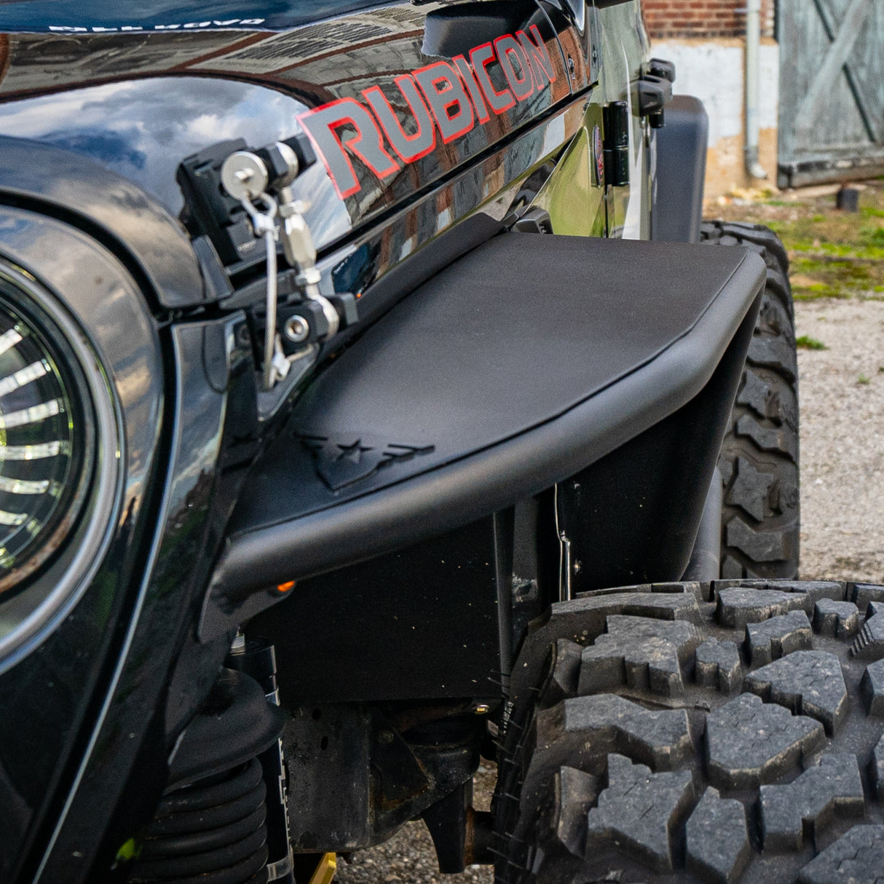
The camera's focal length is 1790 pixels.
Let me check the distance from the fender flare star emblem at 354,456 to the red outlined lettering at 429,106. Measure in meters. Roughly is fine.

0.5 meters

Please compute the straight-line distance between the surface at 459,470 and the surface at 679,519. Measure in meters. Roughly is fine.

0.5 meters

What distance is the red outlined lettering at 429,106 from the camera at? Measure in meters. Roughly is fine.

2.1 meters

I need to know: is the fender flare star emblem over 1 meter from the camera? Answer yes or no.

Yes

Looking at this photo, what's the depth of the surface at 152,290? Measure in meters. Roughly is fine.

1.7 meters

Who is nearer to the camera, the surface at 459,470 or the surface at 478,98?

The surface at 459,470

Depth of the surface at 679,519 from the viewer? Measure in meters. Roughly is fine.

2.2 meters

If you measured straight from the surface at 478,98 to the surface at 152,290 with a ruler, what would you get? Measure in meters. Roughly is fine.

0.6 meters

